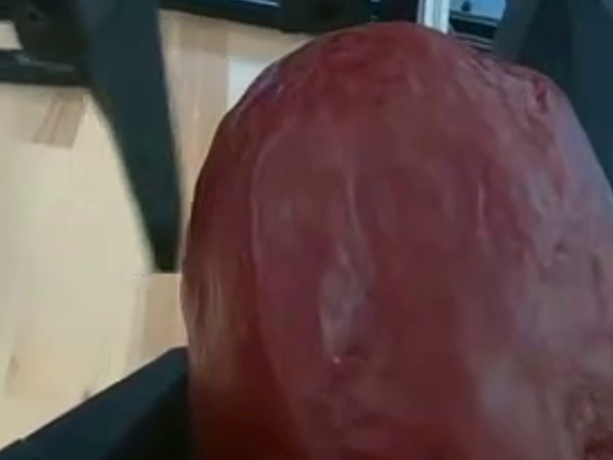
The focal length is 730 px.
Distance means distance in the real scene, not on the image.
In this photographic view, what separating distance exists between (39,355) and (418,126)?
10.51 inches

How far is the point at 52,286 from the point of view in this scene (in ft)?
1.123

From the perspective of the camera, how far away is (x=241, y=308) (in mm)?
80

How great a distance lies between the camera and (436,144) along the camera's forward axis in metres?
0.083

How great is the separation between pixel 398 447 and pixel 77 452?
32 mm

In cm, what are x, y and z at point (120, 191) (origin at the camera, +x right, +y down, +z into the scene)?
(-10.2, -2.1, 40.8)

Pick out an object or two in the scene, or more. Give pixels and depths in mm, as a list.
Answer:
- fruit [414,335]: 76 mm

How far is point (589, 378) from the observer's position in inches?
3.03

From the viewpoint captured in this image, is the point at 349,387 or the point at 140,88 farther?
the point at 140,88

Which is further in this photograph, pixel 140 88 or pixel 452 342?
pixel 140 88

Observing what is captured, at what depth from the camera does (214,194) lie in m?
0.089

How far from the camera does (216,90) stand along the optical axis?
51.6cm

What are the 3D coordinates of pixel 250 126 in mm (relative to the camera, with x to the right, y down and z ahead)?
(-7, -13, 90)

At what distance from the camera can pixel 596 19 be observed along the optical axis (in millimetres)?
122

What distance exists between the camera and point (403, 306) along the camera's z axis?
0.252ft

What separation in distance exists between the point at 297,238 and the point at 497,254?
0.86 inches

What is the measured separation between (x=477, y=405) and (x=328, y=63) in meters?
0.045

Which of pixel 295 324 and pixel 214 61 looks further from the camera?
pixel 214 61
